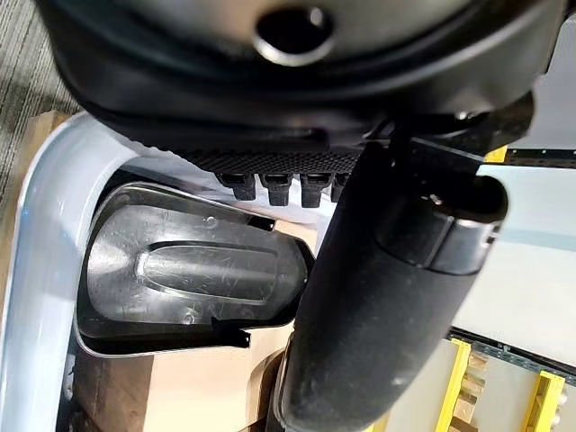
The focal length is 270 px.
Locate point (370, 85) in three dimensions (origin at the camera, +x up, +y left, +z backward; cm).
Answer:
(2.4, -1.2, -4.6)

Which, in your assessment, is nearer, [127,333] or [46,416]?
[46,416]

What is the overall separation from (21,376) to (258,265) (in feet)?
0.727

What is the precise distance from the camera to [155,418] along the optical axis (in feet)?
0.844

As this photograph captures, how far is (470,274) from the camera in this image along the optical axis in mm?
56

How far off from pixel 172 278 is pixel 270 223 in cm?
12.9

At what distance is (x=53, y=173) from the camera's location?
0.467ft

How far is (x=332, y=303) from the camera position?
63 mm

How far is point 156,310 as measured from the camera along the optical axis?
25.4 centimetres

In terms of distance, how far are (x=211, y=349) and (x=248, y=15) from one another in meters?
0.315

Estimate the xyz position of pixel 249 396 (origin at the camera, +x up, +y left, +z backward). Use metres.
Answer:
(-0.220, 0.069, -0.354)

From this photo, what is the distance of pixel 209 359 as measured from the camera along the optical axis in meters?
0.293

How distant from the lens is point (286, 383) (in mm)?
80

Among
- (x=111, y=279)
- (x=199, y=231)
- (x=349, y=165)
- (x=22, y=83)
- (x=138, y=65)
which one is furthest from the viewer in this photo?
(x=22, y=83)

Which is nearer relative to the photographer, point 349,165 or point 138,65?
point 138,65

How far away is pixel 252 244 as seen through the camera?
1.064ft

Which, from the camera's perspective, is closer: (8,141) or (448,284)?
(448,284)

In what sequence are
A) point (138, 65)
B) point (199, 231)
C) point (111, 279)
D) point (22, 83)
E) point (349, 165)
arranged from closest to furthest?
1. point (138, 65)
2. point (349, 165)
3. point (111, 279)
4. point (199, 231)
5. point (22, 83)

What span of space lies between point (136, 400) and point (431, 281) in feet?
1.045

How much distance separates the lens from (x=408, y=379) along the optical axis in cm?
6.8

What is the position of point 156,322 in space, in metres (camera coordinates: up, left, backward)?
(-0.089, 0.137, -0.254)

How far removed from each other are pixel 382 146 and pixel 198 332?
281 mm

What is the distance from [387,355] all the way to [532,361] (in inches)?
67.26
